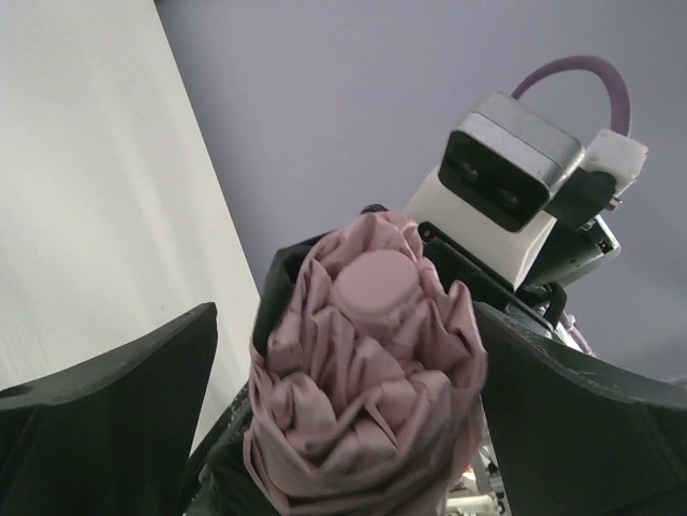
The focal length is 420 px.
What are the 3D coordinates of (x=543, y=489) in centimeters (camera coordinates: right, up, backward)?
(4.4, -5.1, -9.1)

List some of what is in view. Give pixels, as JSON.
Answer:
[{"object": "pink umbrella", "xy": [365, 398]}]

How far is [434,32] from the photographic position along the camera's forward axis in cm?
75.1

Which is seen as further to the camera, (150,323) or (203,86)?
(203,86)

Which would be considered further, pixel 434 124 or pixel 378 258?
pixel 434 124

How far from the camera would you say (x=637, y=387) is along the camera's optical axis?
0.072 m

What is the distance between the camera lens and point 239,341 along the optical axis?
0.658 metres

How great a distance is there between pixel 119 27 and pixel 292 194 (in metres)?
0.375

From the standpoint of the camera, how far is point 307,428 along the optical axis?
0.315ft

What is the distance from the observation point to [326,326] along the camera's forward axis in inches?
3.90

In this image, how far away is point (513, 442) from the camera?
10.7cm

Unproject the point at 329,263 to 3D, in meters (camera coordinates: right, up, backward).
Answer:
(-0.004, -0.002, -0.109)

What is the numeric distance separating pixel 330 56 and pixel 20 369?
2.241 ft

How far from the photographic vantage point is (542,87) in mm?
749

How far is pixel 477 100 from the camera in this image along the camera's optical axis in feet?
2.503

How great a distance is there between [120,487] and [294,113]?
78.2 cm

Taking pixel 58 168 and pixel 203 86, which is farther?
pixel 203 86

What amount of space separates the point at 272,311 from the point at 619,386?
0.242 feet
